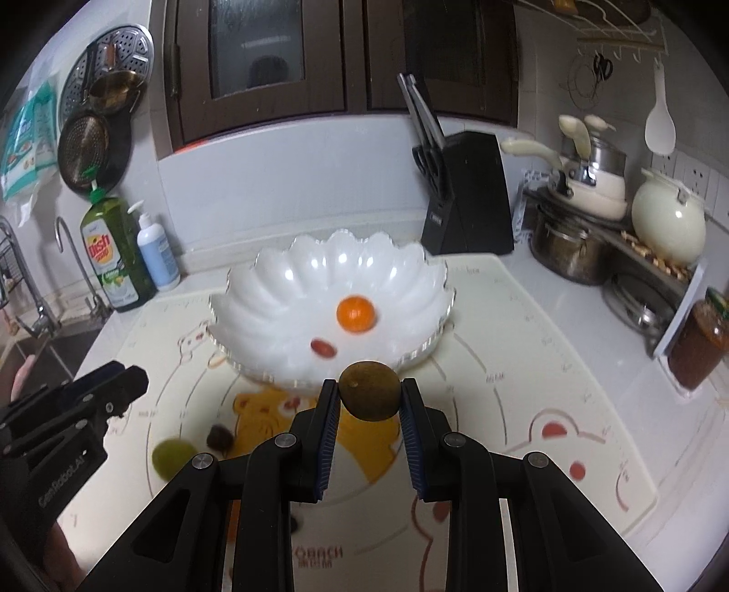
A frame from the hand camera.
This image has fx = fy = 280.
In this gripper camera view, is the small orange at (355, 311) too wide to fit between fingers that open to 2cm? Yes.
As the camera sees it, how much left or right, up or down, and forward or back does the red date at (322, 348) need to travel to get to the white scalloped bowl at (277, 305)? A rough figure will do. 8cm to the left / 5cm up / 8cm forward.
What camera-frame translation would place the small orange at (355, 311) exactly where the red date at (322, 348) is (left/right, up/down, forward/back)? A rough figure will do. 3cm to the left / 4cm down / 2cm back.
